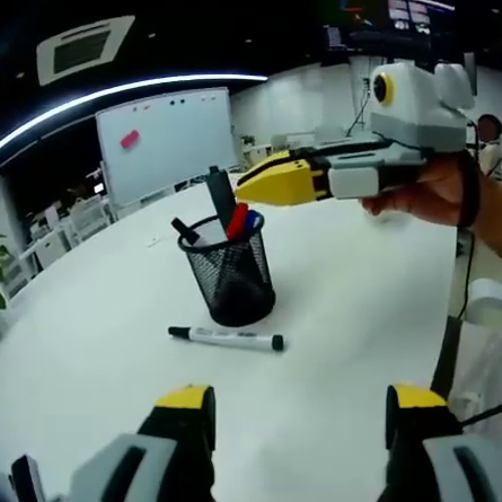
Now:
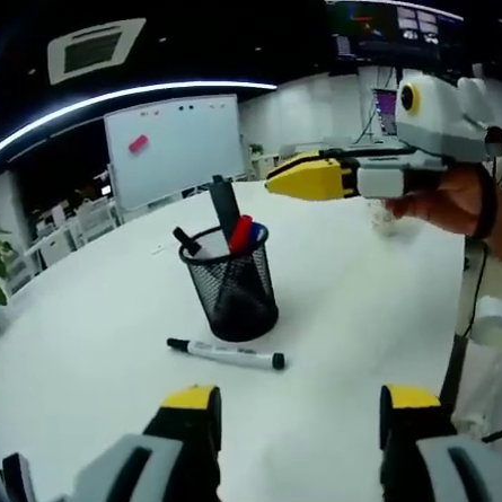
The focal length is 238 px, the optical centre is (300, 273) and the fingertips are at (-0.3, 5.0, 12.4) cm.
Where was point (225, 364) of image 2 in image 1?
[226, 347]
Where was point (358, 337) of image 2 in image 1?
[353, 320]
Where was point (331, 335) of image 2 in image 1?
[327, 317]
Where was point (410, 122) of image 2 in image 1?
[384, 113]
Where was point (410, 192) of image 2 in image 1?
[387, 188]
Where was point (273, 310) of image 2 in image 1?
[270, 295]
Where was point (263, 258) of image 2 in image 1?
[259, 244]
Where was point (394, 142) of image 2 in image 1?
[368, 135]
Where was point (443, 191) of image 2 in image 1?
[423, 183]
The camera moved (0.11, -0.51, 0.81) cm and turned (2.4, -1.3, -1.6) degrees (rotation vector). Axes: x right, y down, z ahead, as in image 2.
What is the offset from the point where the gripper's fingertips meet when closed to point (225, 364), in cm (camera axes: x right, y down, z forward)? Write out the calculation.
Match in image 1: (226, 347)
Lens distortion: too large to triangulate
Depth by eye ≈ 20.9 cm
Right of the camera ≈ -7.2 cm
Down from the camera ≈ 8.7 cm
Offset = (right, down, depth) - fingertips = (-7.2, 8.7, 20.9) - (-0.3, 5.0, 12.4) = (-6.9, 3.7, 8.5) cm
Between the fingers? no
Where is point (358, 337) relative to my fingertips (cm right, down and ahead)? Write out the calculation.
Match in image 1: (353, 320)
Lens distortion: small
With the camera's turn undone = (353, 320) rotated by (-2.4, 1.3, 1.6) degrees = (358, 332)
Shift in y = 332 - 337 = -5 px, too small to triangulate
Depth by eye ≈ 22.2 cm
Right of the camera ≈ 5.7 cm
Down from the camera ≈ 6.3 cm
Offset = (right, down, depth) - fingertips = (5.7, 6.3, 22.2) - (-0.3, 5.0, 12.4) = (6.0, 1.3, 9.8) cm
Between the fingers? no
